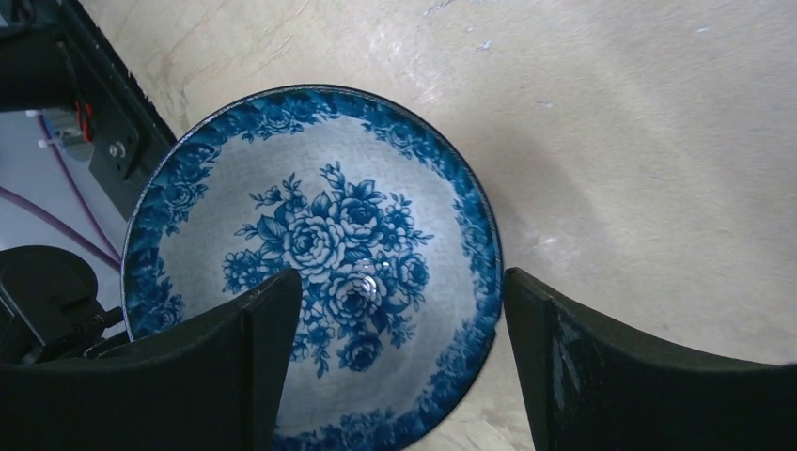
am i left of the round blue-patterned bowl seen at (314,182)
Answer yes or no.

no

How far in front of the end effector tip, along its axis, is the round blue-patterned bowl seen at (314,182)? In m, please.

0.019 m

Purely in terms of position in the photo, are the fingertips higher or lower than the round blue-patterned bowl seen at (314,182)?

lower

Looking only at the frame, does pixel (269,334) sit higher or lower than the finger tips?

lower

